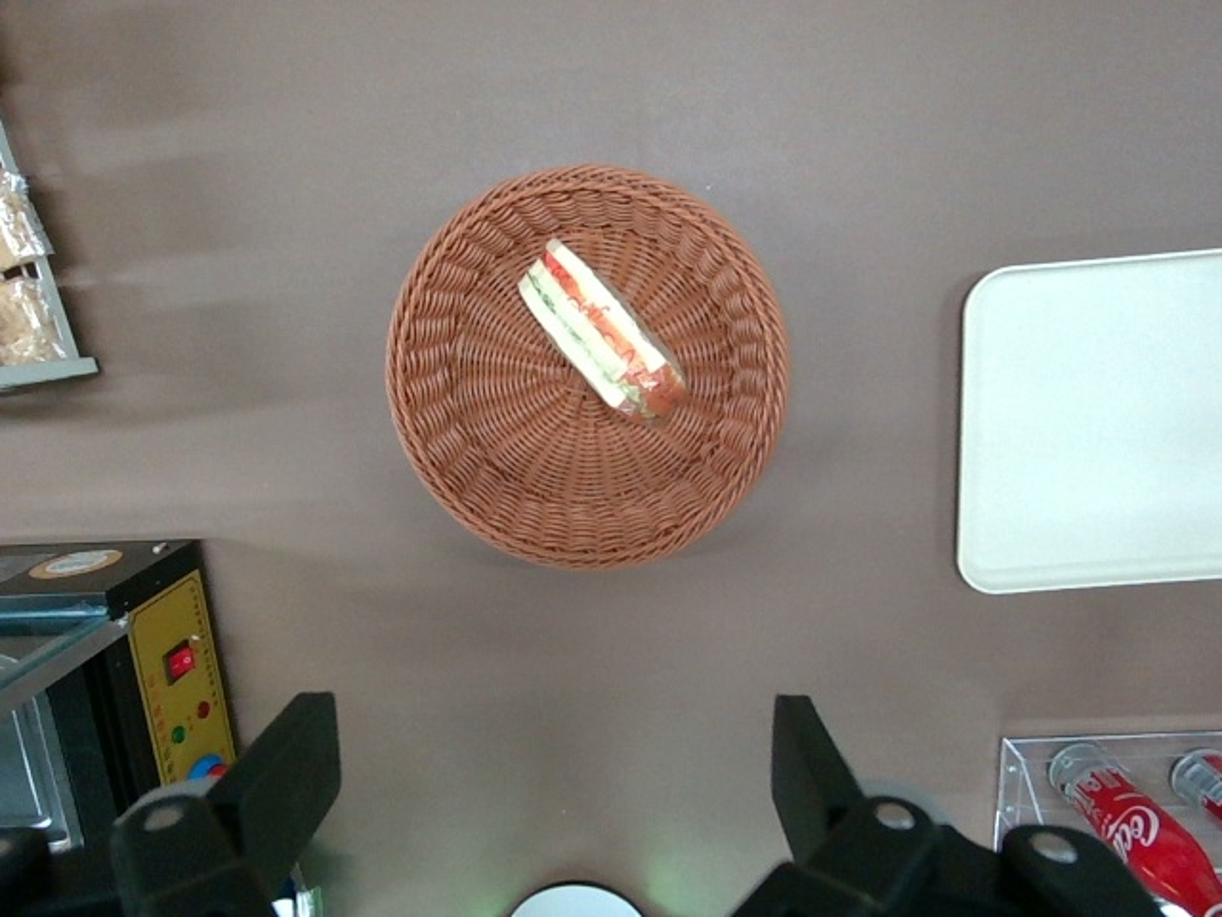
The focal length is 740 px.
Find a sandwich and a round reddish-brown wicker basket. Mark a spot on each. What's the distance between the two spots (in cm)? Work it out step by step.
Sandwich: at (602, 352), depth ≈ 47.4 cm
Round reddish-brown wicker basket: at (480, 449), depth ≈ 59.8 cm
Difference in the image plane ≈ 11.7 cm
Depth difference = 59.8 - 47.4 = 12.4 cm
Straight-line distance = sqrt(difference in the image plane^2 + depth difference^2) = sqrt(11.7^2 + 12.4^2) = 17.0 cm
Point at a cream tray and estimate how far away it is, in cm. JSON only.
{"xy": [1098, 423], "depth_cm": 58.7}
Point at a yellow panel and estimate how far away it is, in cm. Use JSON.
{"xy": [163, 660], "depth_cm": 57.9}
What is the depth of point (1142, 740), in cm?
65.2
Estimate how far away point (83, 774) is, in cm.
54.8
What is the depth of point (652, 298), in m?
0.563
